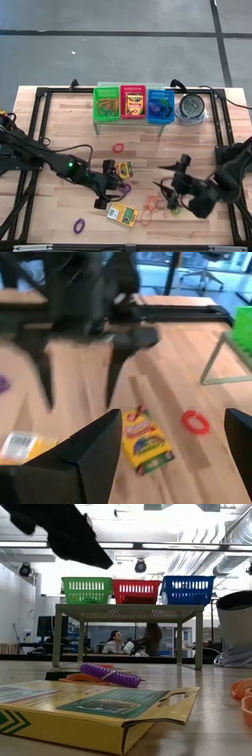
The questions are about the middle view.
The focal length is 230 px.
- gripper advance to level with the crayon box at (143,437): 221 millimetres
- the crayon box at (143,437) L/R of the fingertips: Left
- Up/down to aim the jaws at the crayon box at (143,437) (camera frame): Down
